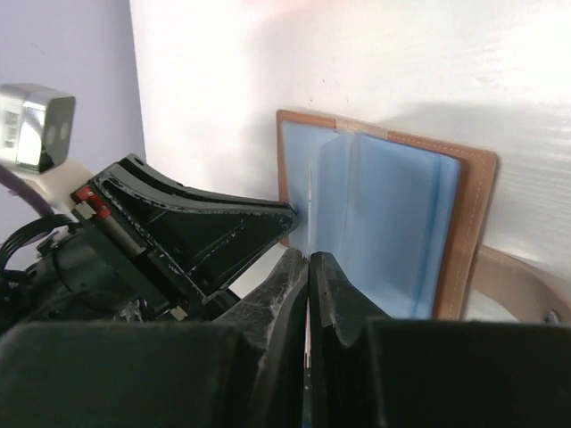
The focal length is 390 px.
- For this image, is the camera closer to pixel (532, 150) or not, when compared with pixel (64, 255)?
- Yes.
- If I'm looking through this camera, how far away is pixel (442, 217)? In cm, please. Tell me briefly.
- Looking through the camera, pixel (442, 217) is about 17.2 centimetres away.
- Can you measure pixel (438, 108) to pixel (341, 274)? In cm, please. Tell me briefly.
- Going straight from pixel (438, 108) to pixel (341, 274) covers 10.3 centimetres.
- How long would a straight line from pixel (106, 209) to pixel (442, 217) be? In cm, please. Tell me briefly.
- Measured point to point, pixel (106, 209) and pixel (442, 217) are 18.0 centimetres apart.
